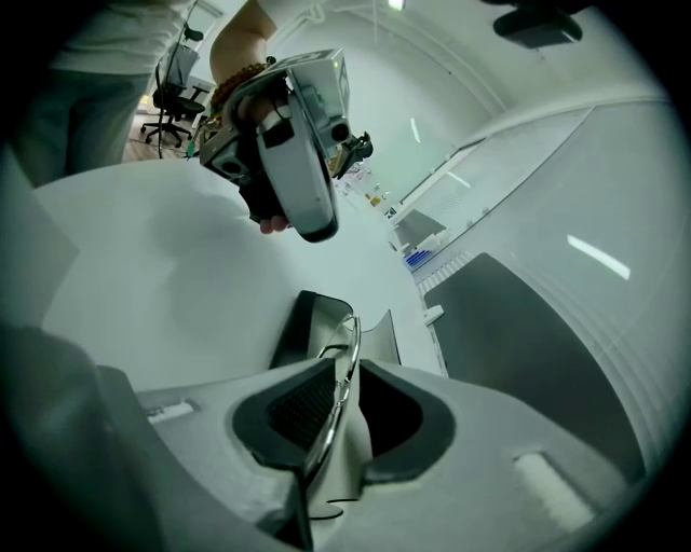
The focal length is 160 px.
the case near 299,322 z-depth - 12.9 cm.
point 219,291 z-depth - 10.5 cm.
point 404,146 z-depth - 205.5 cm.
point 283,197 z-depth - 8.4 cm.
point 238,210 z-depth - 17.3 cm.
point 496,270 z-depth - 33.1 cm.
